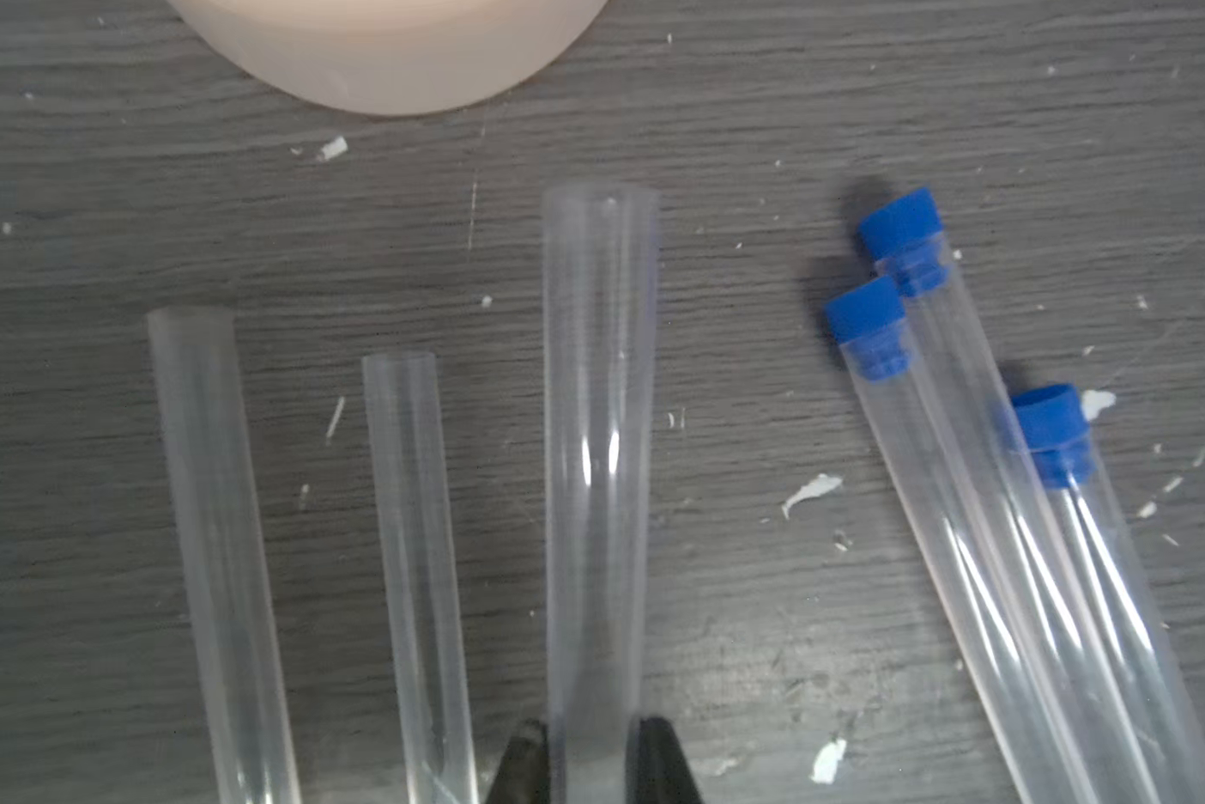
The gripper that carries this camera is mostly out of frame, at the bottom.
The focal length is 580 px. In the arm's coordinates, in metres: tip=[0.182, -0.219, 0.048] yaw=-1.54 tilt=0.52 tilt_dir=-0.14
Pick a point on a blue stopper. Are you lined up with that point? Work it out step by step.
Blue stopper: pixel (867, 313)
Going straight down, the gripper lands at: (559, 673)
Error right in the picture ≈ 0.068 m
Error up in the picture ≈ 0.076 m
Picture right, in the arm's axes = (cos(yaw), sin(yaw)) = (cos(-1.54), sin(-1.54)) = (0.031, -1.000)
Picture up, in the arm's axes = (-sin(yaw), cos(yaw)) = (1.000, 0.031)
Move = error right × picture right + error up × picture up = 0.068 × (0.031, -1.000) + 0.076 × (1.000, 0.031) = (0.078, -0.066) m
New position = tip + move = (0.182, -0.219) + (0.078, -0.066) = (0.260, -0.285) m
Distance to move = √(0.078² + (-0.066)²) = 0.102 m
Lined up (within 0.02 m)? 0.102 ≥ 0.02, so no
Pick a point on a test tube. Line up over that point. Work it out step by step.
Test tube: pixel (191, 335)
Going straight down, the gripper lands at: (559, 673)
Error right in the picture ≈ -0.082 m
Error up in the picture ≈ 0.074 m
Picture right, in the arm's axes = (cos(yaw), sin(yaw)) = (cos(-1.54), sin(-1.54)) = (0.031, -1.000)
Picture up, in the arm's axes = (-sin(yaw), cos(yaw)) = (1.000, 0.031)
Move = error right × picture right + error up × picture up = -0.082 × (0.031, -1.000) + 0.074 × (1.000, 0.031) = (0.071, 0.084) m
New position = tip + move = (0.182, -0.219) + (0.071, 0.084) = (0.253, -0.135) m
Distance to move = √(0.071² + 0.084²) = 0.110 m
Lined up already (within 0.02 m)? 0.110 ≥ 0.02, so no
